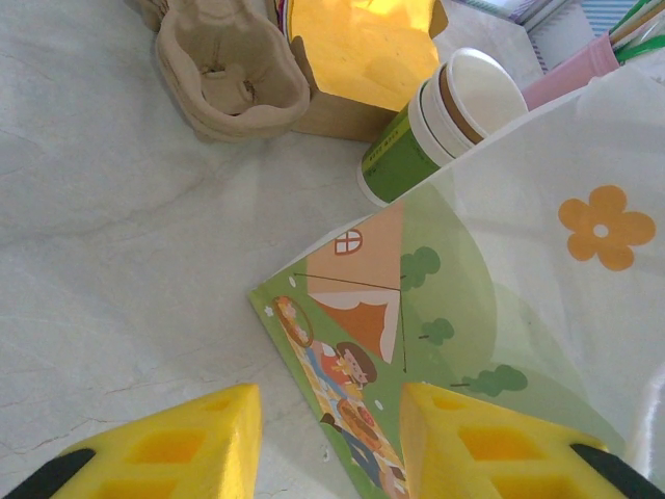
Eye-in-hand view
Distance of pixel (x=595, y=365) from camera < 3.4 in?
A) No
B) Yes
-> A) No
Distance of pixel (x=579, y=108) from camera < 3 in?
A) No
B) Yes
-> A) No
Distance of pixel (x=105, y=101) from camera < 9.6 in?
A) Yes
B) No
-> B) No
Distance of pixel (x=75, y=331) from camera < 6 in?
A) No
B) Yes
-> A) No
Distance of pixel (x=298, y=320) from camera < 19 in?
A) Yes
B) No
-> A) Yes
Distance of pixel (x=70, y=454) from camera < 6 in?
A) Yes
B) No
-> A) Yes
